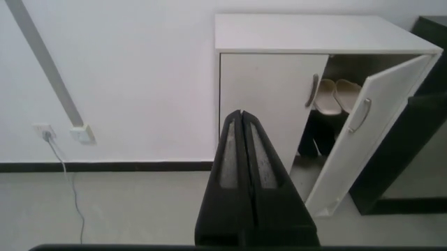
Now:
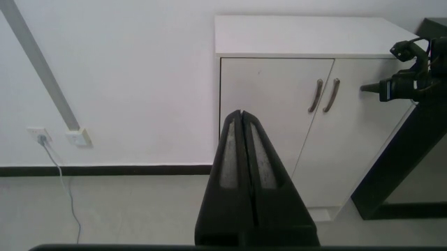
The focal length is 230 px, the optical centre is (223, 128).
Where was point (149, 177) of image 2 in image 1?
[150, 173]
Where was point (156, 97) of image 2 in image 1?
[158, 94]
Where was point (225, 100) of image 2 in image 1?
[225, 96]
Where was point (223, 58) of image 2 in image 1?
[222, 54]
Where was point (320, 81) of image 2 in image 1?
[316, 76]
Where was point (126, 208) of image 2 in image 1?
[128, 204]
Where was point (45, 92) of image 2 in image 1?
[50, 89]
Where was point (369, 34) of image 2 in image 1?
[364, 31]
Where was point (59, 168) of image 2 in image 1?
[63, 164]
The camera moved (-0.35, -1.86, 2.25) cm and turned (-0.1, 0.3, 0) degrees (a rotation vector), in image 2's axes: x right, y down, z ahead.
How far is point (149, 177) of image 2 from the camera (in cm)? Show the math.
Match in image 1: (150, 173)
Lens distortion: small
Corrected for the turn = (150, 173) rotated by (0.1, -0.3, 0) degrees = (149, 173)
Shift in y = 173 - 177 = -4 px, too small to triangulate
Depth by eye ~ 126.0 cm
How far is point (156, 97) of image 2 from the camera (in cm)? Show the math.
Match in image 1: (158, 94)
Lens distortion: small
Corrected for the turn = (158, 94) rotated by (0.1, -0.3, 0) degrees = (157, 94)
Shift in y = 94 - 97 = -3 px, too small to triangulate
Depth by eye ~ 94.2 cm
